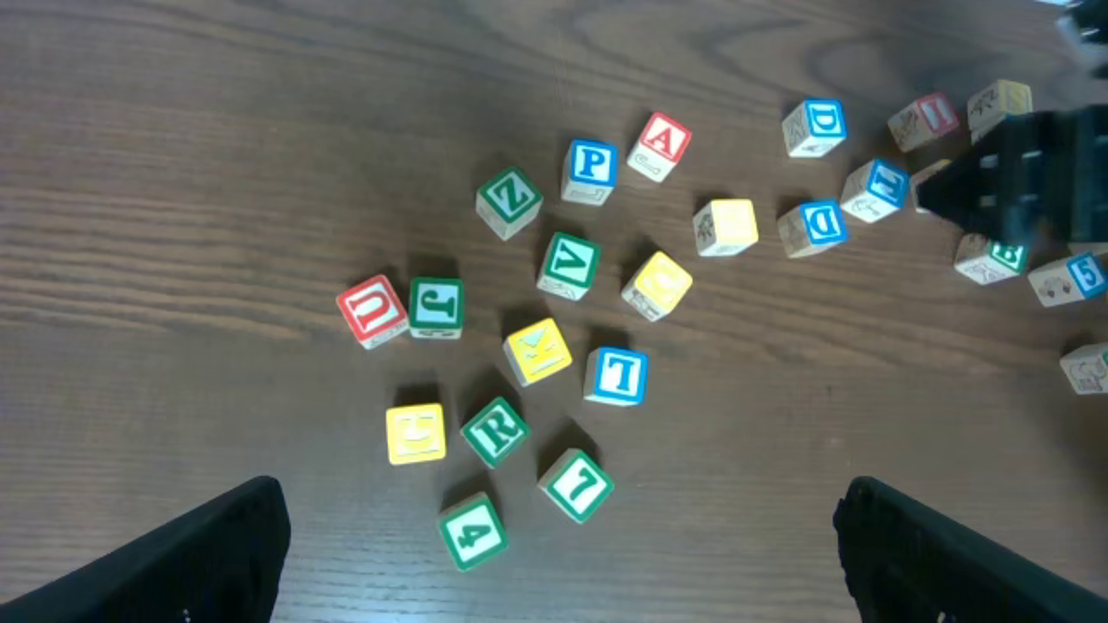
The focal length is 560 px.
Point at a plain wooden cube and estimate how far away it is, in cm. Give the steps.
Position in the image: (724, 225)
Endpoints: (693, 227), (755, 227)
Size in the image = 755 - 693 = 62 px
True size ≈ 4.1 cm
Distance = focal length · true size / size in the image = 560 · 4.1 / 62 = 37.0 cm
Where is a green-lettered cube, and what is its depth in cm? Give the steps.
Position in the image: (471, 528)
Endpoints: (459, 504), (487, 560)
Size in the image = √((487 - 459)² + (560 - 504)²) = 63 px
True size ≈ 3.3 cm
Distance = focal length · true size / size in the image = 560 · 3.3 / 63 = 29.3 cm
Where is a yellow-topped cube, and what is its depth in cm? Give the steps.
Position in the image: (412, 423)
Endpoints: (386, 437), (443, 430)
Size in the image = √((443 - 386)² + (437 - 430)²) = 57 px
True size ≈ 3.0 cm
Distance = focal length · true size / size in the image = 560 · 3.0 / 57 = 29.5 cm
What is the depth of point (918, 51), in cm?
47.7
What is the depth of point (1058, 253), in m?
0.456
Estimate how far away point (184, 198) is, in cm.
34.1
